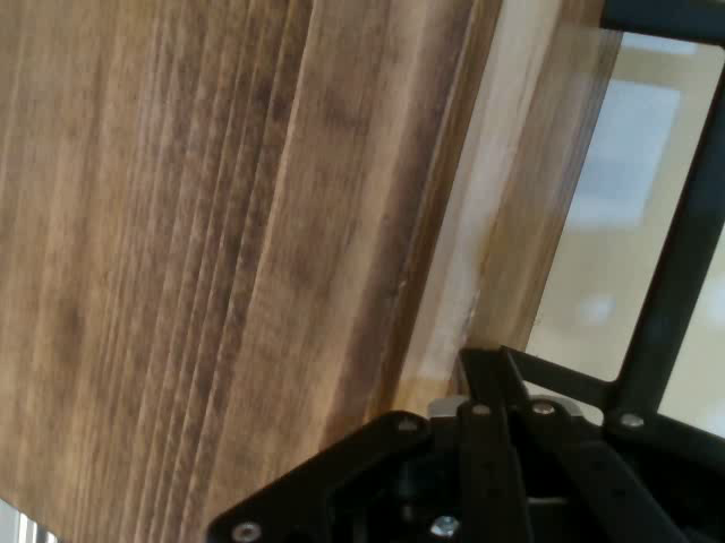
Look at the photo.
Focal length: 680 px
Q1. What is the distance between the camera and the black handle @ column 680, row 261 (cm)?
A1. 21.8 cm or so.

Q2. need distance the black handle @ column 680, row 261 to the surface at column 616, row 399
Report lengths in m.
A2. About 0.050 m.

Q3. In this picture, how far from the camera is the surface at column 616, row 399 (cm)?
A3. The depth is 22.8 cm.

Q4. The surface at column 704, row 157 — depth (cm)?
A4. Close to 21.2 cm.

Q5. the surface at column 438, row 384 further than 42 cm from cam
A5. No

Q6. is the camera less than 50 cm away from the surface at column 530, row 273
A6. Yes

